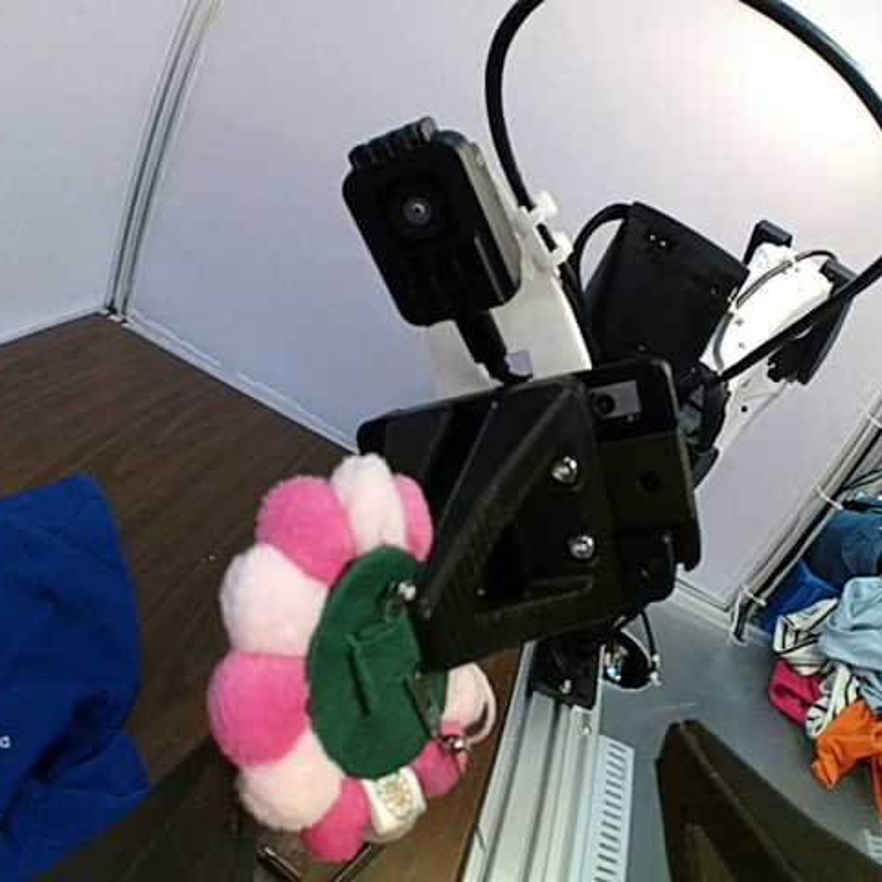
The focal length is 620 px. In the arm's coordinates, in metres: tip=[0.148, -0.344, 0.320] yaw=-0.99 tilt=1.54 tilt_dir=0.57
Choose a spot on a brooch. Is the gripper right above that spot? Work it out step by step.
Brooch: at (339, 664)
Going straight down, the gripper lands at: (438, 815)
Offset right in the picture ≈ -0.025 m
Offset up in the picture ≈ 0.006 m
Picture right, in the arm's axes = (cos(yaw), sin(yaw)) = (cos(-0.99), sin(-0.99)) = (0.549, -0.836)
Picture up, in the arm's axes = (-sin(yaw), cos(yaw)) = (0.836, 0.549)
Move = offset right · picture right + offset up · picture up = -0.025 · (0.549, -0.836) + 0.006 · (0.836, 0.549) = (-0.009, 0.024) m
Goal = tip + move = (0.148, -0.344) + (-0.009, 0.024) = (0.139, -0.320) m
Length of the move = √((-0.009)² + 0.024²) = 0.026 m
Lined up (within 0.02 m)? 0.026 ≥ 0.02, so no
